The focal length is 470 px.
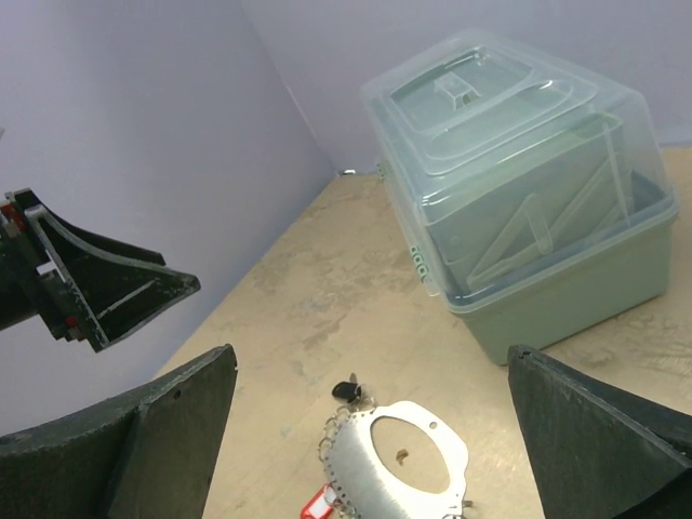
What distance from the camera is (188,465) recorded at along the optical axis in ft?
0.370

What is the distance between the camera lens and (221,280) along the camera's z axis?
88.7 centimetres

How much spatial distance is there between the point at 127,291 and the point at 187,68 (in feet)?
2.006

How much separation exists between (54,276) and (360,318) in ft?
1.267

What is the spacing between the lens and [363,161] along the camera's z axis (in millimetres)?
1001

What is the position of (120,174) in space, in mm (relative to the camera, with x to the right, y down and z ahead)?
(-351, -133, 758)

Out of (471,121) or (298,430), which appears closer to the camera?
(471,121)

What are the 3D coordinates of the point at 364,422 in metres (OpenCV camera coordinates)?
(0.021, 0.173, 0.497)

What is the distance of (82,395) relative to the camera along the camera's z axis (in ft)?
2.397

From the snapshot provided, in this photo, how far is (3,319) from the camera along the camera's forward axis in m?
0.323

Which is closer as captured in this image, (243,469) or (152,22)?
(243,469)

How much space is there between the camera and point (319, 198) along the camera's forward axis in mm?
989

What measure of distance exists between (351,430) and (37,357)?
48.4cm

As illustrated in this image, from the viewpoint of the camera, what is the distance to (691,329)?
0.393 meters

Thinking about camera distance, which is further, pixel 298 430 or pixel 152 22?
pixel 152 22

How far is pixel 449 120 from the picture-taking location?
0.441m

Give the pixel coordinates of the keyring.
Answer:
[354,469]

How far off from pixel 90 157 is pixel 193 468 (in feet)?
2.401
